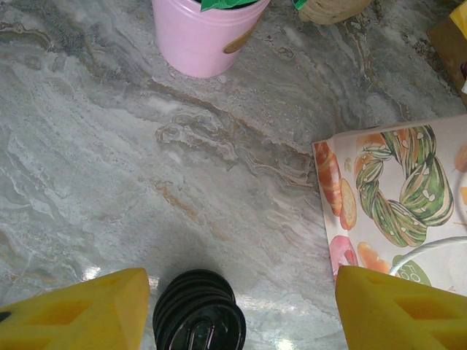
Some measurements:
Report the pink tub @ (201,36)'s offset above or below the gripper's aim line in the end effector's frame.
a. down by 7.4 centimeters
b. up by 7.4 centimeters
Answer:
b
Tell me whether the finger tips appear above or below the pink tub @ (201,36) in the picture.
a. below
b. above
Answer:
a
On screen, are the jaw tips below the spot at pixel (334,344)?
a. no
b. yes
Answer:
a
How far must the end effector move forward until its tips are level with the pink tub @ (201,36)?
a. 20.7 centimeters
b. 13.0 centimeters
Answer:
a
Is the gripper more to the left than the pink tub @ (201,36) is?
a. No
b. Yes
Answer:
a
